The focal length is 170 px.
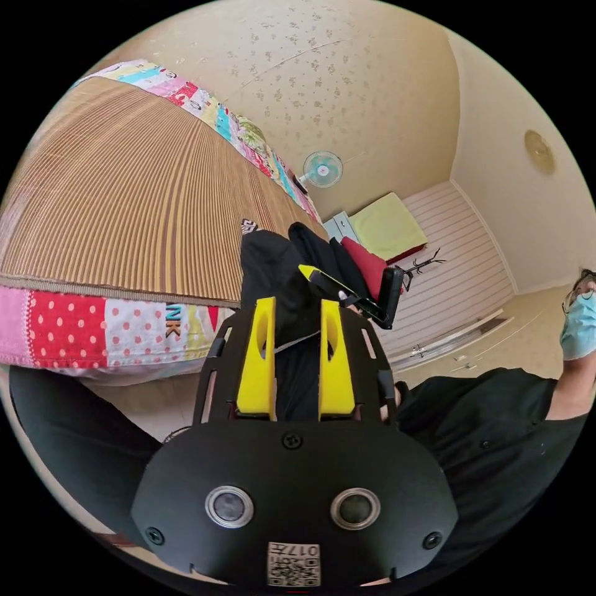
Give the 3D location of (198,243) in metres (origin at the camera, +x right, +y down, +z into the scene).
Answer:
(-0.216, -0.130, 0.320)

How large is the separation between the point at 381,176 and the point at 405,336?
104.95 inches

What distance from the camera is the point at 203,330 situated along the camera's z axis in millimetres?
279

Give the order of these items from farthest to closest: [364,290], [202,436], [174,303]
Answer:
1. [364,290]
2. [174,303]
3. [202,436]

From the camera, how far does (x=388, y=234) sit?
2.511 metres

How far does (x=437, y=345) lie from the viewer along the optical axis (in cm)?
187.2

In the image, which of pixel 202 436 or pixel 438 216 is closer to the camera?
pixel 202 436

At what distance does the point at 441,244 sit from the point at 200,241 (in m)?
3.487

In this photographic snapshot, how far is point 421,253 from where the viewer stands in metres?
2.557

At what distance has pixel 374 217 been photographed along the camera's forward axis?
2.630 meters

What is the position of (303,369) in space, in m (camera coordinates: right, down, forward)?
(0.005, 0.232, 0.611)

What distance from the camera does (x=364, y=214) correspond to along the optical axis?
2.717 metres

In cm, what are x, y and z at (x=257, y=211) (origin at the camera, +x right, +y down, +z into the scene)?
(-17.5, -37.3, 63.1)

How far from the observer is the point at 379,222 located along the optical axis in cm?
259.1

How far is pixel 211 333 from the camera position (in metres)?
0.292

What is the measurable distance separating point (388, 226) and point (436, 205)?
125.5 cm

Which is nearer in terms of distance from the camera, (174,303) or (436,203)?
(174,303)

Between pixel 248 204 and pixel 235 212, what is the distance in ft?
0.422

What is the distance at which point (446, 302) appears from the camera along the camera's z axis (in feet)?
7.772

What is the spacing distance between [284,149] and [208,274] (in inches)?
78.41

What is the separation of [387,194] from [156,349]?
3.523 meters

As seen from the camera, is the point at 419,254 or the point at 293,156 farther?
the point at 419,254

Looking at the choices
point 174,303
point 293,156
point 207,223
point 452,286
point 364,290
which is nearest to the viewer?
point 174,303
